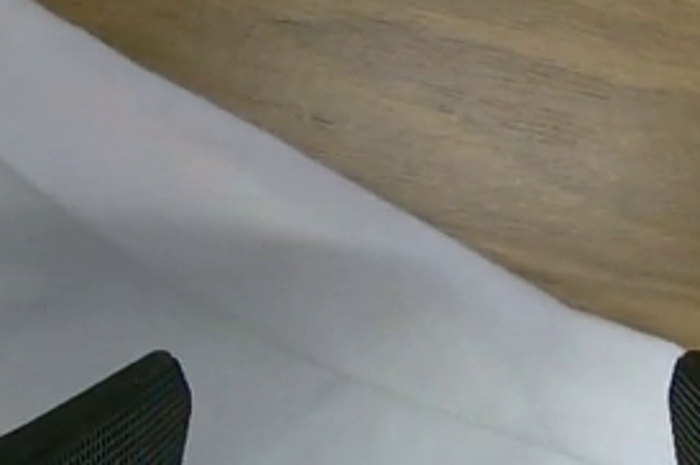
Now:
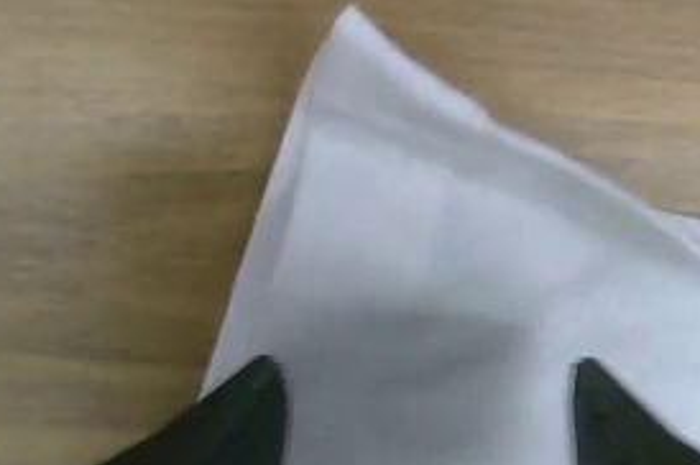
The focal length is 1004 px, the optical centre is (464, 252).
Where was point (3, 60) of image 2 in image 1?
out of view
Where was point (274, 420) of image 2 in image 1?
on the gripper
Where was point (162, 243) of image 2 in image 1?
out of view
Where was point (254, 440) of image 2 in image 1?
on the gripper
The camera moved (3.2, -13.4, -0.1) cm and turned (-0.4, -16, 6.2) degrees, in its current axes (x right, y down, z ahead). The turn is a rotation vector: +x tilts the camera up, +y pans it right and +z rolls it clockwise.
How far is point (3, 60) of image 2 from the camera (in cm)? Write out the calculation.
Match in image 1: out of view, so can't triangulate
Depth ≈ 14.2 cm
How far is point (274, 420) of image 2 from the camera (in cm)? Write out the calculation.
Match in image 1: it moves with the camera, so can't triangulate
Depth ≈ 13.7 cm
